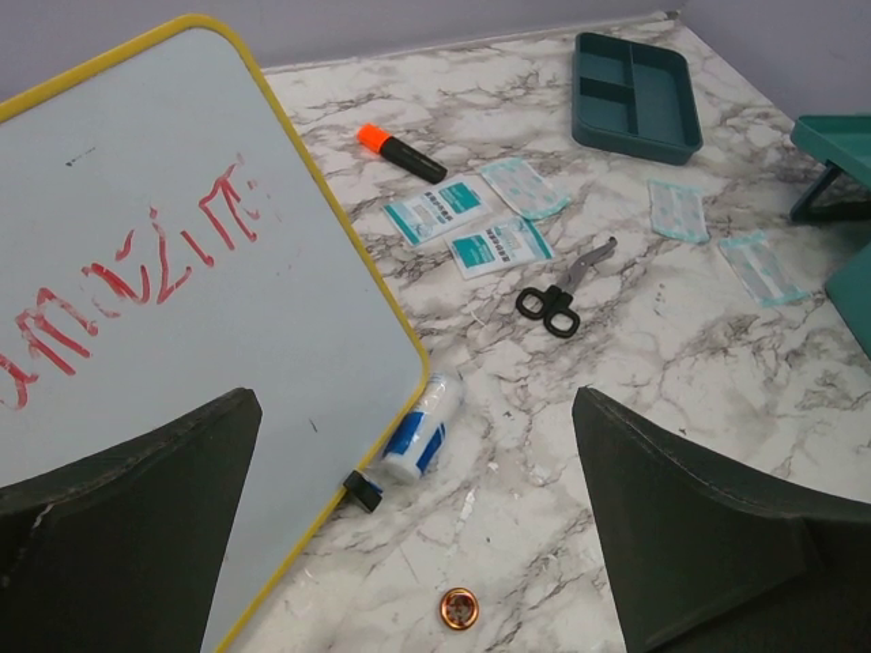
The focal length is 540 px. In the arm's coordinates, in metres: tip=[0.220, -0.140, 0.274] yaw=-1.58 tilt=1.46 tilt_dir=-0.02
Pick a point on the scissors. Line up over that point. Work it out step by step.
Scissors: pixel (536, 305)
Where the gripper would land: (383, 568)
Gap right in the picture: about 0.130 m
Gap up in the picture: about 0.232 m
Picture right, in the arm's axes = (cos(yaw), sin(yaw)) = (cos(-1.58), sin(-1.58)) = (-0.009, -1.000)
Picture up, in the arm's axes = (-sin(yaw), cos(yaw)) = (1.000, -0.009)
Move = gap right * picture right + gap up * picture up = 0.130 * (-0.009, -1.000) + 0.232 * (1.000, -0.009) = (0.231, -0.132) m
New position = tip + move = (0.220, -0.140) + (0.231, -0.132) = (0.451, -0.272) m
Distance to move = sqrt(0.231^2 + (-0.132)^2) = 0.266 m
Lined up already (within 0.02 m)? 0.266 >= 0.02, so no
